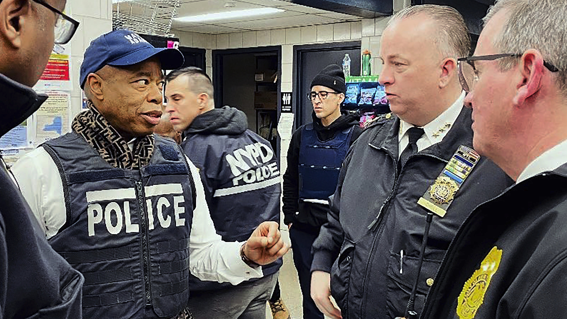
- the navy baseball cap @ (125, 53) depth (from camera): 1.77 metres
